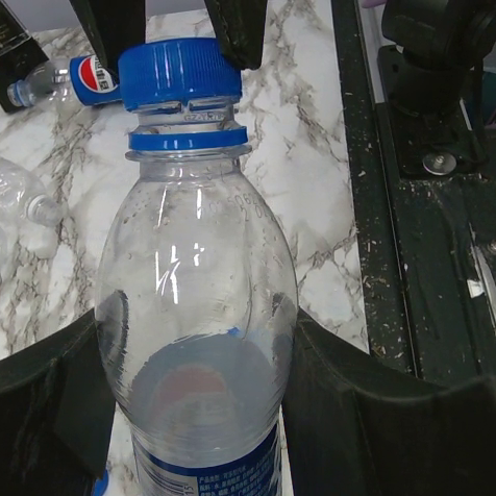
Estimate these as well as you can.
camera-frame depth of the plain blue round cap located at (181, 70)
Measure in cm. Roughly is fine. Depth: 9 centimetres.
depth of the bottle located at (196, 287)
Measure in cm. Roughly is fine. Depth: 10 centimetres.
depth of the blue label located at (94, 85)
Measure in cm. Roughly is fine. Depth: 49 centimetres.
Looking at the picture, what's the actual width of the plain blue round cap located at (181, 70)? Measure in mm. 13 millimetres, roughly.
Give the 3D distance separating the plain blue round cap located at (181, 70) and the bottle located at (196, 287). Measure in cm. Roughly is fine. ~5 centimetres
